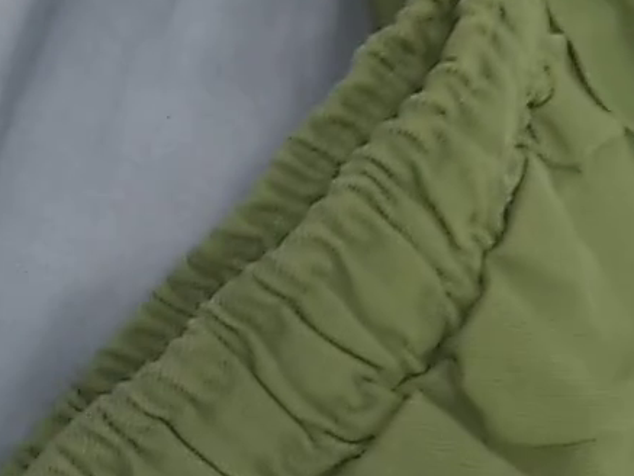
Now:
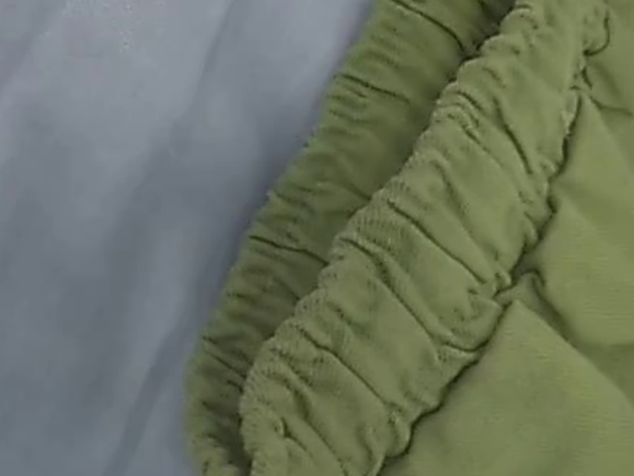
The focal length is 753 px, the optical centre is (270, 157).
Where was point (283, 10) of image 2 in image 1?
[57, 214]
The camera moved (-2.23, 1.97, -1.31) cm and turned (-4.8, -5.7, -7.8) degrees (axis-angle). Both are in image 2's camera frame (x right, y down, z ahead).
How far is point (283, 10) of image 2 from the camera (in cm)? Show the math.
Same point in image 1: (57, 214)
Lens distortion: small
Without the rotation = (57, 214) rotated by (4.8, 5.7, 7.8) degrees = (135, 127)
Disparity in x = 135 - 283 = -148 px
Pixels from centre = 135 - 270 = -135 px
Depth = (focal length * move right - pixels from centre * move ahead) / disparity = (753 * (-2.23) - (-135) * (-1.31)) / (-148) = (-1679.19 - 176.85) / (-148) = -1856.04 / (-148) = 12.5 cm
